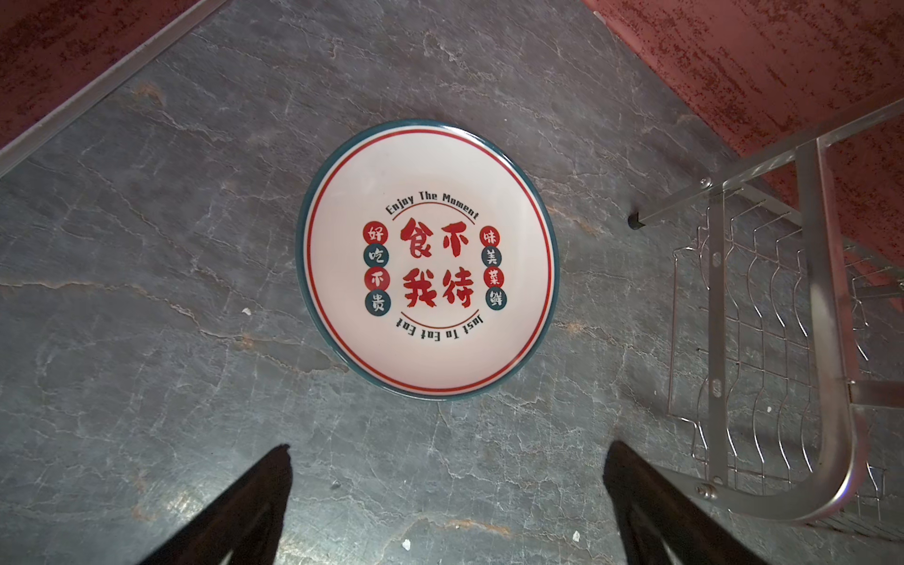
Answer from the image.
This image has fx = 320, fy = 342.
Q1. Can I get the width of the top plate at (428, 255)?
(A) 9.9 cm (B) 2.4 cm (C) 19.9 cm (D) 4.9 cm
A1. C

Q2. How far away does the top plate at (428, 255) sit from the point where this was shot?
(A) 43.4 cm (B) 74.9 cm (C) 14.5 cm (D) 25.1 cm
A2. D

